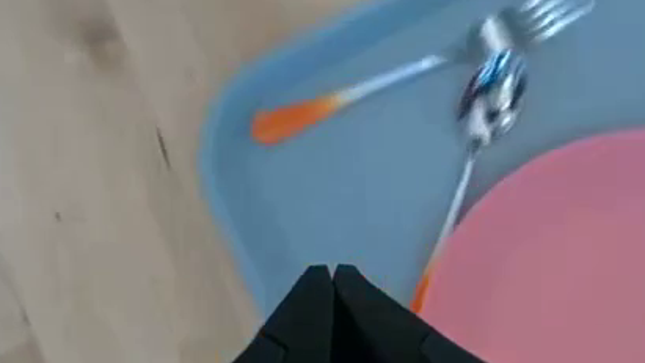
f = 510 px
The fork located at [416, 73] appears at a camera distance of 32.5 centimeters.
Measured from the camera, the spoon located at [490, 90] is 32.0 centimeters away.
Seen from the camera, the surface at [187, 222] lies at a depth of 33.4 centimeters.
